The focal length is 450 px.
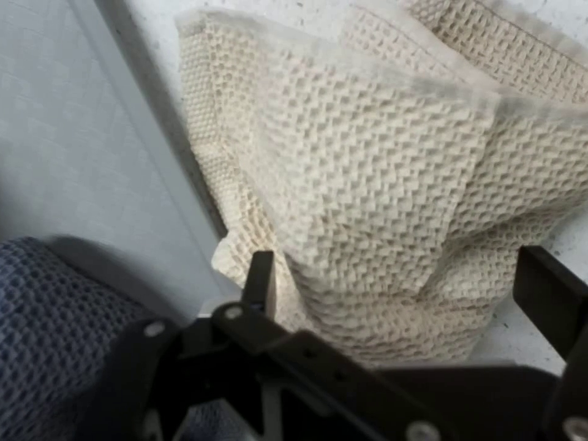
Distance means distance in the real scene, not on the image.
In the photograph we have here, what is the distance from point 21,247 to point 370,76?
176 mm

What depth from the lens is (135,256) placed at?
0.250m

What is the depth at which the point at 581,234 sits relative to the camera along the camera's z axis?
0.210 meters

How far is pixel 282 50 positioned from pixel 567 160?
0.108m

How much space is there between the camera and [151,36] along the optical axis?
0.209 m

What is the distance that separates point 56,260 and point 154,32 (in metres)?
0.117

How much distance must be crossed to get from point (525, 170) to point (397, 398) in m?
0.111

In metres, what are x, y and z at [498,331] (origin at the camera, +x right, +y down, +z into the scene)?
(0.108, 0.059, 0.233)

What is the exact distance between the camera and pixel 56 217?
24.8 centimetres

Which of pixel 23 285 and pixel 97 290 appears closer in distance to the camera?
pixel 23 285

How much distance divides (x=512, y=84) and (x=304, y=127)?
0.092 m

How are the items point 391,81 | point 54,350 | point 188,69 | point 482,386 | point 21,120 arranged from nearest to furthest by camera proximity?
1. point 482,386
2. point 391,81
3. point 54,350
4. point 188,69
5. point 21,120

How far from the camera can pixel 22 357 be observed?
0.583ft

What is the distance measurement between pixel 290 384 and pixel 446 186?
93 millimetres

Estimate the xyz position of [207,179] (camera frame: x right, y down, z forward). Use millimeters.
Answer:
(-43, -21, 225)

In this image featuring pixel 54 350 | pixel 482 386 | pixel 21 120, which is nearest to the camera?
pixel 482 386

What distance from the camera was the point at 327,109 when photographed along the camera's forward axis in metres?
0.154

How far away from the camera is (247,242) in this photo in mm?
202

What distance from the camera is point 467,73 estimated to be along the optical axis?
0.498 feet

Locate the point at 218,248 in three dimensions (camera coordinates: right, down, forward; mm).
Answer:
(-34, 13, 205)

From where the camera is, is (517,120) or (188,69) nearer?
(517,120)

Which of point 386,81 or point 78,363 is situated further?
point 78,363

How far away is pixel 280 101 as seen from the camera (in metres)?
0.157
